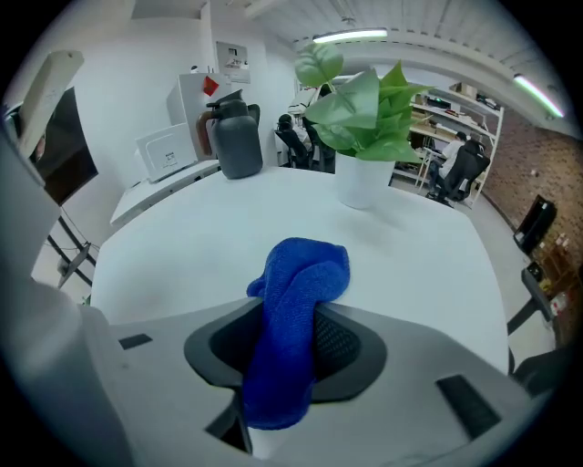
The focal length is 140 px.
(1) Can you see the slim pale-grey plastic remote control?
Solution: No
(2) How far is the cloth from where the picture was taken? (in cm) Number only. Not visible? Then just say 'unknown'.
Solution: 8.2
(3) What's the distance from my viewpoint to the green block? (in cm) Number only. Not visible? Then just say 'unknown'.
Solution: unknown
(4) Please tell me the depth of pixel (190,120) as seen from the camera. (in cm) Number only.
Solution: 80.1
